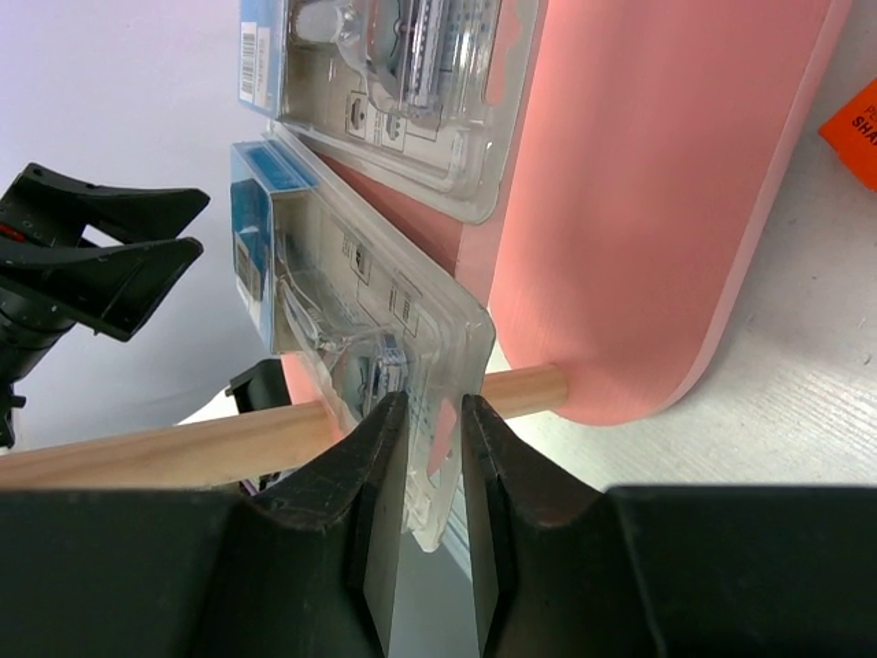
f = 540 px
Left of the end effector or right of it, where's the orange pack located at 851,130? right
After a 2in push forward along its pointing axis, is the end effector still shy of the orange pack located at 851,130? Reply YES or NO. YES
